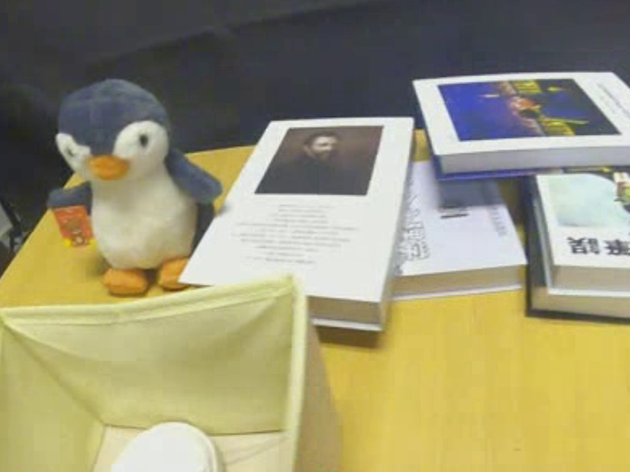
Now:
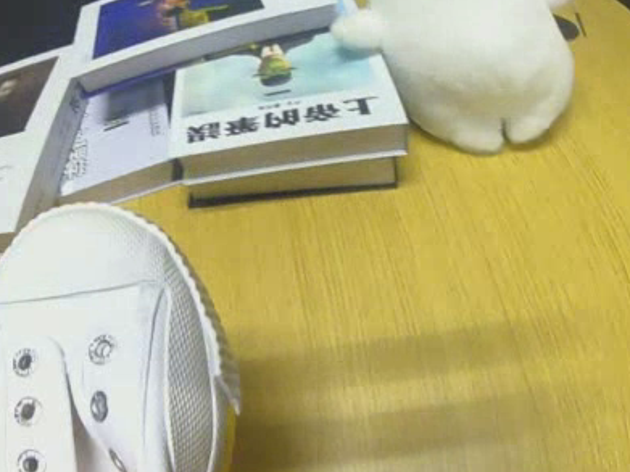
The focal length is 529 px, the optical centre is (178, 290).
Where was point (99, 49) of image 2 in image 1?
[460, 132]
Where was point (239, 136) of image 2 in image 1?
[616, 257]
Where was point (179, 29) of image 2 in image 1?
[544, 135]
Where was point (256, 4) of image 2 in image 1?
[611, 127]
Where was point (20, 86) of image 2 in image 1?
[341, 145]
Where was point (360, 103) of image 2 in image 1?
out of view
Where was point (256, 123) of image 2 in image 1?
out of view
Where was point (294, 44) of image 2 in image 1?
out of view
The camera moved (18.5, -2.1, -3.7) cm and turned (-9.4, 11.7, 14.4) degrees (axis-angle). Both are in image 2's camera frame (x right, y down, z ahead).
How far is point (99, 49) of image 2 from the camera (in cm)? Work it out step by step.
In image 1: (460, 132)
Lens distortion: too large to triangulate
Estimated depth ≈ 43.8 cm
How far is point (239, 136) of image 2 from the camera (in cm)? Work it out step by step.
In image 1: (616, 257)
Lens distortion: too large to triangulate
Estimated depth ≈ 35.5 cm
